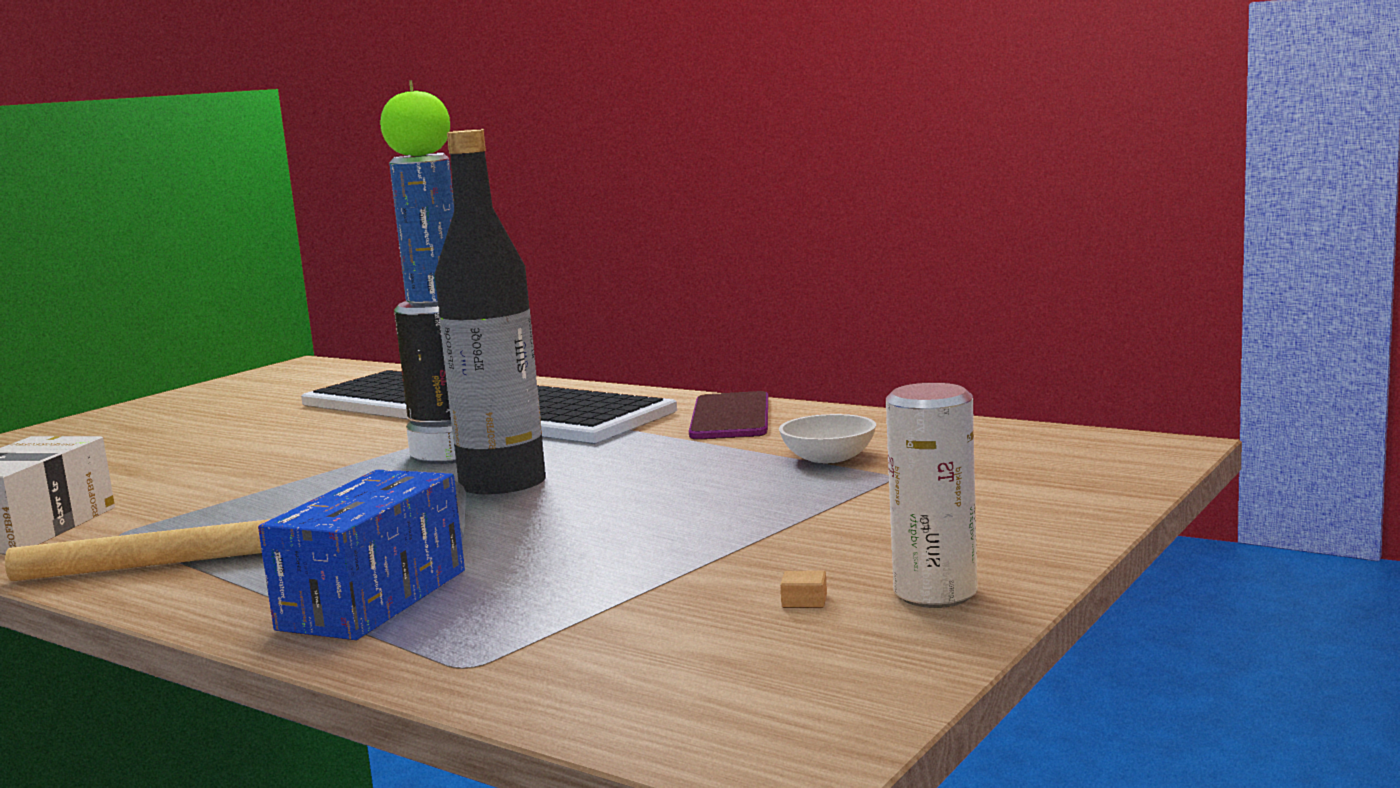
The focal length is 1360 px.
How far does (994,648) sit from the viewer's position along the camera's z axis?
788 millimetres

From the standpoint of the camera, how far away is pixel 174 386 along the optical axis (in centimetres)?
169.1

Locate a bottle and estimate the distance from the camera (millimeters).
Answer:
(487, 336), 1124 millimeters

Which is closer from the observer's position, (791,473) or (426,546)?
(426,546)

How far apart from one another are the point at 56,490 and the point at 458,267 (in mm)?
382

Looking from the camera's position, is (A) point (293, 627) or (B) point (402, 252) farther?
(B) point (402, 252)

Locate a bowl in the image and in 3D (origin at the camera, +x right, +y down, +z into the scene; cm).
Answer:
[828,429], at (11.5, 3.2, 122.3)

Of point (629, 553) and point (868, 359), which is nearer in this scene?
point (629, 553)

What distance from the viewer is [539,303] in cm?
403.5

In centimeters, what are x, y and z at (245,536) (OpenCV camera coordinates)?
(-34.3, 10.7, 102.9)

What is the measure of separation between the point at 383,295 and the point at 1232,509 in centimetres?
262.4

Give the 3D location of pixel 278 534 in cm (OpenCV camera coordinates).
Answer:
(-26.8, 8.9, 86.7)

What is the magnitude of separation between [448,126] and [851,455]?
464 mm

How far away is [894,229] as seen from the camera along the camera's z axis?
3.380 meters

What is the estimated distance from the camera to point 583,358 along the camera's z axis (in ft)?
13.106

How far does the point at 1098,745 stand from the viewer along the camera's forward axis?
225.2 centimetres

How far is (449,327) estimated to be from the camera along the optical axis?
1.132 metres

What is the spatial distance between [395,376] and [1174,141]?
2042 millimetres

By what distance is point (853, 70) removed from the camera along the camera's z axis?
3.340 meters
